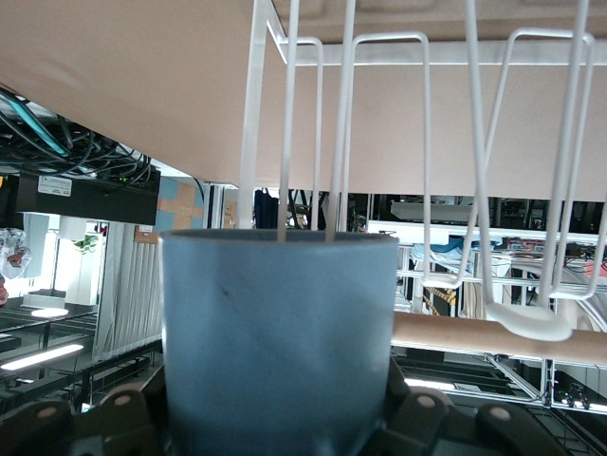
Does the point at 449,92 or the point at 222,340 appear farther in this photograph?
the point at 449,92

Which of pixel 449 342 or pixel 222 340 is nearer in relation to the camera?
pixel 222 340

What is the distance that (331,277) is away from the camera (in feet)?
0.306

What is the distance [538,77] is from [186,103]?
0.307 meters

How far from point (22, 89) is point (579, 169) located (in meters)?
0.673

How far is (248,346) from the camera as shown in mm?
93

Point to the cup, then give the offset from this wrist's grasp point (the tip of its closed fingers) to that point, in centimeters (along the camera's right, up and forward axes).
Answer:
(279, 342), offset (0.3, 3.4, -7.2)

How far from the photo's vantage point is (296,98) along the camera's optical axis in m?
0.335

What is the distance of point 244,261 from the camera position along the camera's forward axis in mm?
90

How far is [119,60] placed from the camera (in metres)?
0.286

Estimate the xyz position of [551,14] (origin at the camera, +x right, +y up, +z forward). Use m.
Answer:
(0.133, 0.118, 0.198)

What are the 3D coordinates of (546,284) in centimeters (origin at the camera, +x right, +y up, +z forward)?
(10.0, -2.2, 15.1)

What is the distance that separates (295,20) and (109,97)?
0.938 feet

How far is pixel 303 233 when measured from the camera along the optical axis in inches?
5.45

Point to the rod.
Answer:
(479, 171)

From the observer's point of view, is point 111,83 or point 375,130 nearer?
point 111,83

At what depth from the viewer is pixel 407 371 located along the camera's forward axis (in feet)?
0.423

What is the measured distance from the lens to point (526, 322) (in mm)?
125
